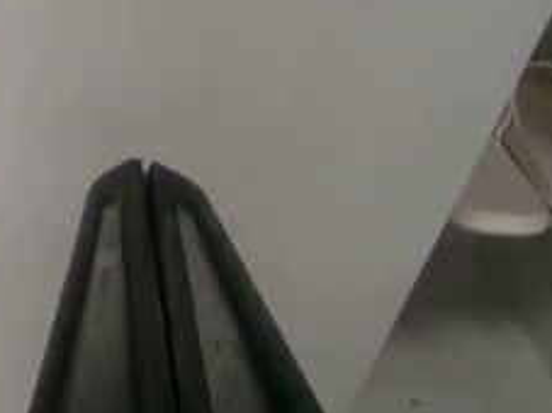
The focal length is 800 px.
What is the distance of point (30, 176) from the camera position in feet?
0.979

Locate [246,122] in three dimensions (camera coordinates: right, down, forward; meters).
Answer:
(-0.013, -0.033, 0.316)

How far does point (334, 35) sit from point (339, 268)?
0.120 m

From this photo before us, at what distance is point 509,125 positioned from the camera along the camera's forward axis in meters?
0.538

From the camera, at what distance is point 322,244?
36.8 cm

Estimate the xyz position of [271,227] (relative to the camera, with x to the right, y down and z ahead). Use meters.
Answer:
(-0.004, 0.009, 0.354)

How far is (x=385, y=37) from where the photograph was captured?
1.018 ft

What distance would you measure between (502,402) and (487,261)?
14.6 cm

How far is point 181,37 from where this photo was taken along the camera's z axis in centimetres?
28.5

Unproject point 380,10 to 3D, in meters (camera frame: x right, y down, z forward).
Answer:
(0.035, -0.070, 0.303)

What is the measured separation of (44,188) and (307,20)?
0.117 meters

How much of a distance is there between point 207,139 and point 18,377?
15.7cm

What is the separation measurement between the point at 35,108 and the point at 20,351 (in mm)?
134

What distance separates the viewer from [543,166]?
1.665 ft

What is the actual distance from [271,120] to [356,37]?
43 millimetres

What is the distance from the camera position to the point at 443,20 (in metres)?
0.313

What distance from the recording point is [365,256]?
381 mm

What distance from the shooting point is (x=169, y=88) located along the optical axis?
0.296 meters
